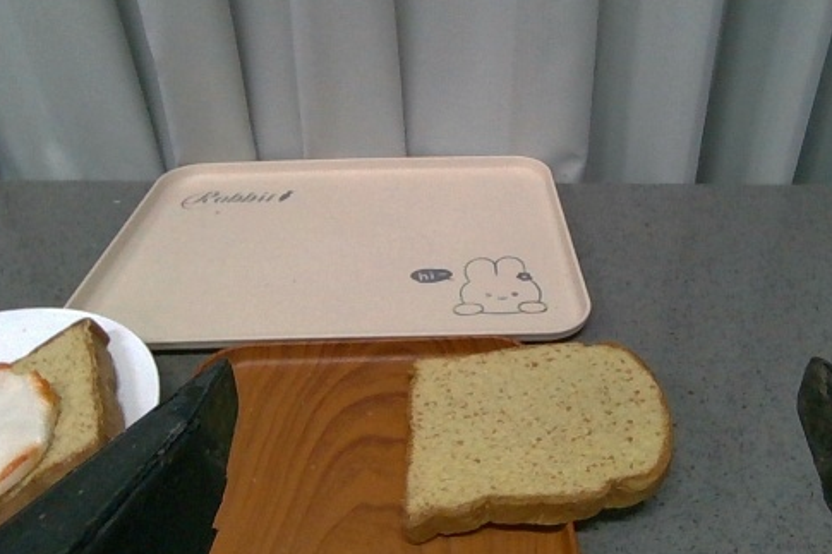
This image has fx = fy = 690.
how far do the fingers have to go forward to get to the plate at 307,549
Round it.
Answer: Something like 0.14 metres.
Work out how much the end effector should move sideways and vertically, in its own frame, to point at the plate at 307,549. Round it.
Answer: Move the gripper 0.08 metres left and 0.24 metres down.
